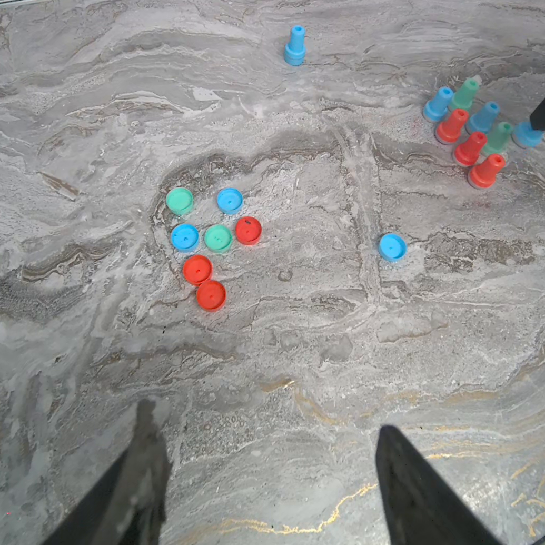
Would it be a mistake to describe the green cap @ (179, 197) as being to the left of the round blue cap @ (393, 244) in this photo? Format: JSON
=> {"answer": "no"}
Which side of the round blue cap @ (393, 244), right or left in the image, would need padding to protect it from a sideways knock against the green cap @ (179, 197)? Format: JSON
=> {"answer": "left"}
Viewing this photo on a small screen that starts at the top and scrolls down, which of the green cap @ (179, 197) or the outer red cap @ (210, 296) comes into view last? Format: JSON
=> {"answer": "the outer red cap"}
